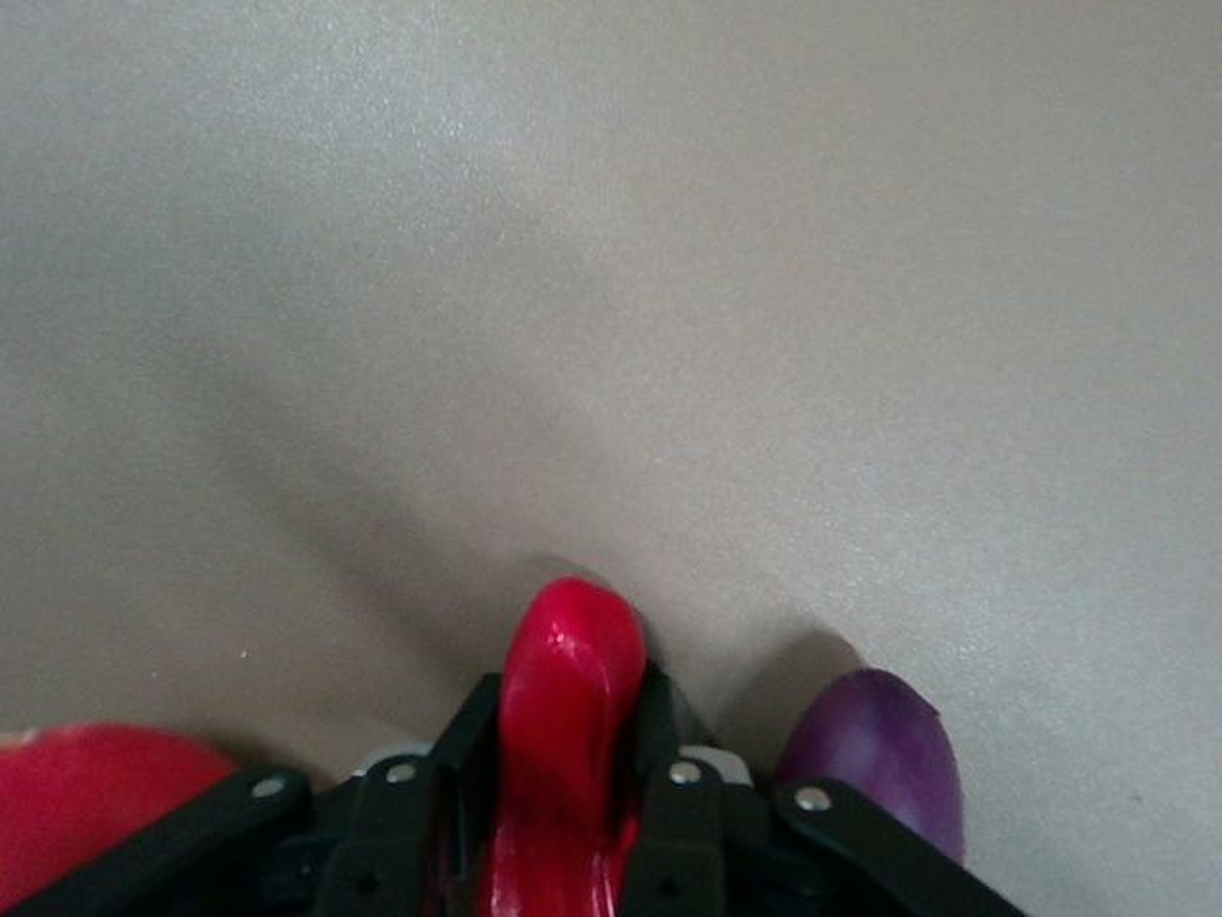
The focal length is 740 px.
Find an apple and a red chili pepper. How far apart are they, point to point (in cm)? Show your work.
Apple: at (83, 784), depth ≈ 12.4 cm
Red chili pepper: at (575, 663), depth ≈ 13.0 cm
Gap in the image plane ≈ 8.5 cm
Depth gap = 13.0 − 12.4 = 0.6 cm
Straight-line distance = √(gap in the image plane² + depth gap²) = √(8.5² + 0.6²) = 8.5 cm
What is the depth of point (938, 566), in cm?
15.4
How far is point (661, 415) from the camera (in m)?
0.150
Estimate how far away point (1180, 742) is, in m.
0.158
